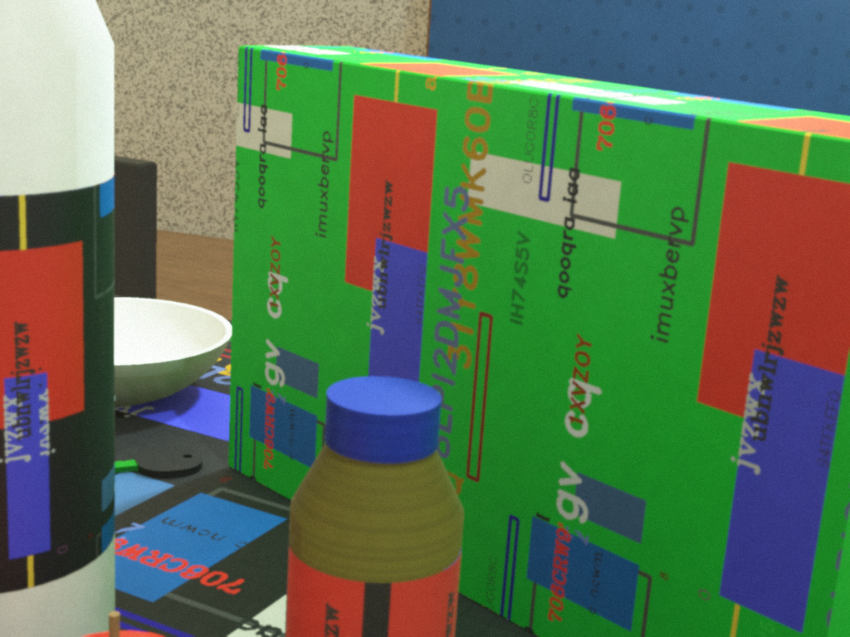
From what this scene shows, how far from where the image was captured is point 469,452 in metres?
0.424

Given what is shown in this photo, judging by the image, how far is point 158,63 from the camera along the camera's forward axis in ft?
13.031

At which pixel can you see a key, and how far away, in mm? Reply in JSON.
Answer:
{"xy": [163, 462], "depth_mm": 525}

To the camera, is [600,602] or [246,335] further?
[246,335]

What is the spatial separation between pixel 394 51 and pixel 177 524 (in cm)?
336.5

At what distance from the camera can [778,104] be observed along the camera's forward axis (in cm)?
135.0

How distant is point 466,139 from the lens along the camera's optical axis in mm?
404

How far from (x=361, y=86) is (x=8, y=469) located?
18.4cm

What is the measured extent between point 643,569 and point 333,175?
0.593ft

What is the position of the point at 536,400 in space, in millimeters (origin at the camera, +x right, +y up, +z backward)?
(36, -26, -398)

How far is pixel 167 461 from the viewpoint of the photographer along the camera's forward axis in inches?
20.73

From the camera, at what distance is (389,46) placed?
3.725 metres

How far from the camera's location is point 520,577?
1.361 feet

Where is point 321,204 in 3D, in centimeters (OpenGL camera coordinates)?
(-3.8, 4.2, -46.2)

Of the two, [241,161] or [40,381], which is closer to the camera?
[40,381]

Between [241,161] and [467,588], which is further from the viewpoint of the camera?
[241,161]

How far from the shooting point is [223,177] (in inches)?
157.43

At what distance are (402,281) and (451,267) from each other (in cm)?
2.5
